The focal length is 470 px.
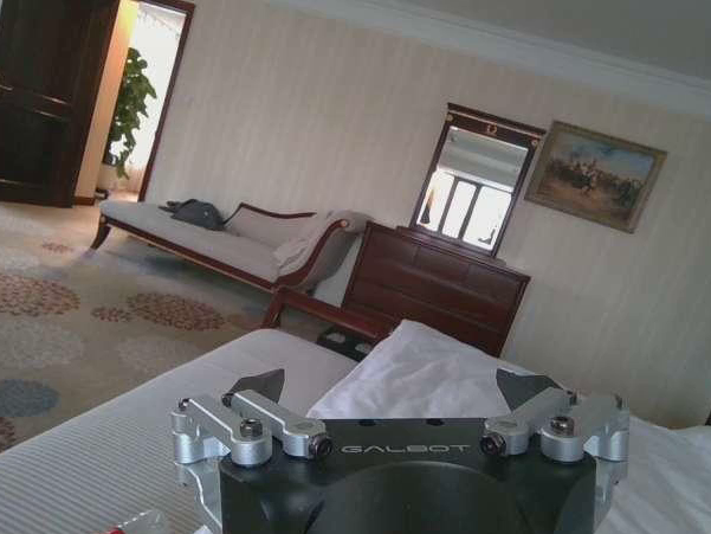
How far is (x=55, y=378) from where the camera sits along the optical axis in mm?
1789

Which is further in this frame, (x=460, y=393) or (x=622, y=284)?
(x=622, y=284)

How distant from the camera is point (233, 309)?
3181mm

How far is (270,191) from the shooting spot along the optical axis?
3901 millimetres

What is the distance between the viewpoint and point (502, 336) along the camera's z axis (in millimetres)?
3108

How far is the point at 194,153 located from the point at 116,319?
2003 millimetres

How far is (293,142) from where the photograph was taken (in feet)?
12.564

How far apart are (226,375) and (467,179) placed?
270.6 centimetres

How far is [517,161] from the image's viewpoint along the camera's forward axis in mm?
3415

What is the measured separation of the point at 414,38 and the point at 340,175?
118.2cm

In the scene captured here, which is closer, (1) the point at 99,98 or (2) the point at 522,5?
(2) the point at 522,5

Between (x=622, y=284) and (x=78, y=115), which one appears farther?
(x=78, y=115)

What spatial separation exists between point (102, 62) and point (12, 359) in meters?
3.379

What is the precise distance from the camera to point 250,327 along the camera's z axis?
2958 millimetres

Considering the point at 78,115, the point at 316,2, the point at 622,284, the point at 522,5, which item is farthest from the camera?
the point at 78,115

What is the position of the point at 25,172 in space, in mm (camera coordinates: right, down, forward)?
(-2825, -810, 4042)

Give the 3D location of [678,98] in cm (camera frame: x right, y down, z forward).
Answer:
(223.7, -116.4, 316.8)

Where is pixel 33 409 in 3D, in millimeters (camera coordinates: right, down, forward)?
(-1089, 481, 1589)

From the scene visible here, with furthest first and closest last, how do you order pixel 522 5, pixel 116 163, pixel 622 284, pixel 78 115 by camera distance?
pixel 116 163 > pixel 78 115 > pixel 622 284 > pixel 522 5

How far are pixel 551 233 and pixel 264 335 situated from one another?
100.17 inches

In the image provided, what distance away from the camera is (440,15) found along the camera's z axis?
343.5 cm

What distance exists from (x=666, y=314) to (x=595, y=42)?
195.8 cm

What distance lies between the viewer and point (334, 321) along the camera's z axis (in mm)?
1788
